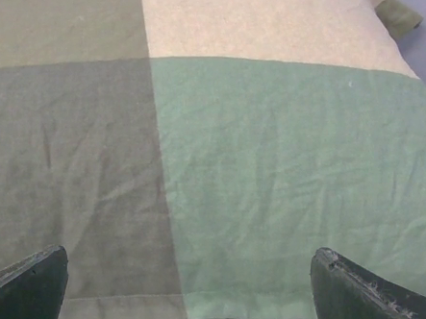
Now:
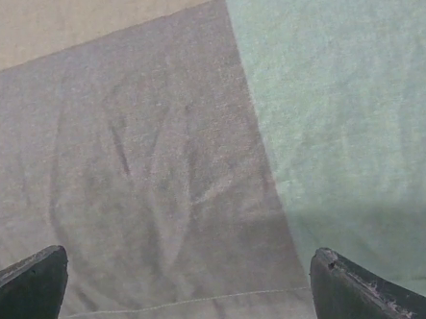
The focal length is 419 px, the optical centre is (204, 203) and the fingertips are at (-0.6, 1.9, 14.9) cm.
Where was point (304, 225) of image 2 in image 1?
[183, 230]
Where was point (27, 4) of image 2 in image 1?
out of view
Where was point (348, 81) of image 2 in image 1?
[226, 127]
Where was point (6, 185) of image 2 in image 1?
out of view
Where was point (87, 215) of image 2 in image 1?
[2, 199]
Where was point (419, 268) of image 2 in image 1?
[263, 279]
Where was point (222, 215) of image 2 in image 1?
[120, 213]
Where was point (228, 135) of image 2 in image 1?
[136, 150]
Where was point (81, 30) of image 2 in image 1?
[32, 56]
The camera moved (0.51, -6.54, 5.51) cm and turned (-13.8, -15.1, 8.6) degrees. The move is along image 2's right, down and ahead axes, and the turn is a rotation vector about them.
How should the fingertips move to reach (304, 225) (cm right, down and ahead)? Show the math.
Same point in image 1: (183, 230)
Lens distortion: small
With the camera's turn undone = (183, 230) rotated by (13.8, 15.1, -8.6) degrees = (292, 122)
Disparity in y = 122 - 225 = -103 px
Pixels from centre = 122 - 203 = -81 px
Depth = (focal length * move down - pixels from centre * move ahead) / disparity = (419 * (-6.54) - (-81) * 5.51) / (-103) = (-2740.26 - (-446.31)) / (-103) = -2293.95 / (-103) = 22.3 cm
Right of the camera = (x - centre x) * depth / focal length = (304 - 204) * 22.3 / 419 = 5.3 cm
Down from the camera = (y - centre y) * depth / focal length = (225 - 203) * 22.3 / 419 = 1.2 cm
From the fingertips = (right, down, depth) - fingertips = (5.3, 1.2, 22.3) - (-0.6, 1.9, 14.9) = (5.9, -0.7, 7.4) cm
Is that point where the fingertips would close? no
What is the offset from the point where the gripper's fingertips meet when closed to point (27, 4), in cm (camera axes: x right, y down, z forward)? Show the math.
Same point in image 1: out of view, so can't triangulate
Depth ~ 27.3 cm
Right of the camera ~ -11.7 cm
Down from the camera ~ -13.2 cm
From the fingertips = (right, down, depth) - fingertips = (-11.7, -13.2, 27.3) - (-0.6, 1.9, 14.9) = (-11.1, -15.1, 12.4) cm
Is that point where the fingertips would close? no
